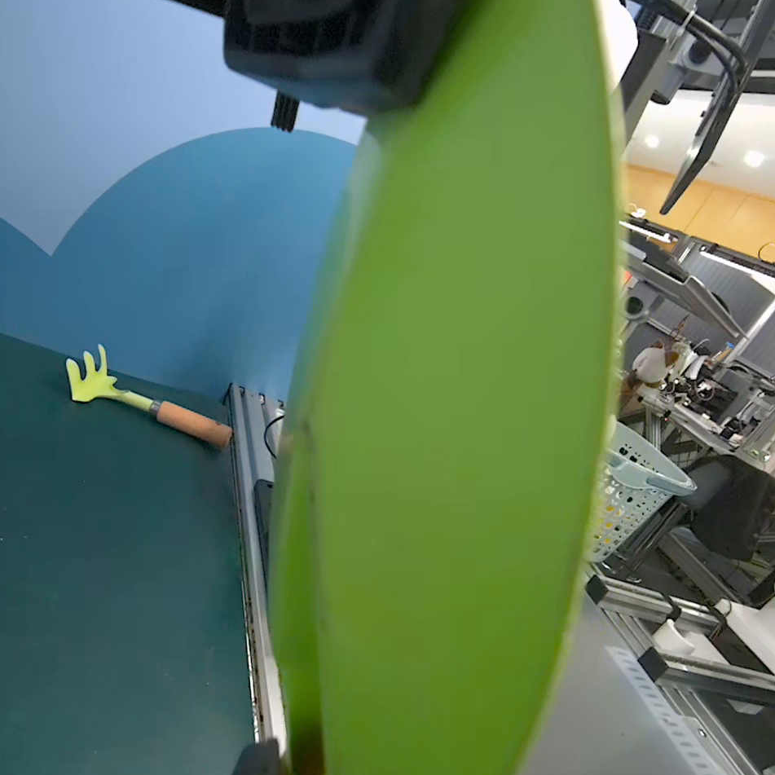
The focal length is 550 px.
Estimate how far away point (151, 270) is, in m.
0.586
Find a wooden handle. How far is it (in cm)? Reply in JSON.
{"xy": [174, 417], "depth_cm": 56.8}
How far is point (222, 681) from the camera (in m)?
0.371
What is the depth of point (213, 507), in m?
0.509
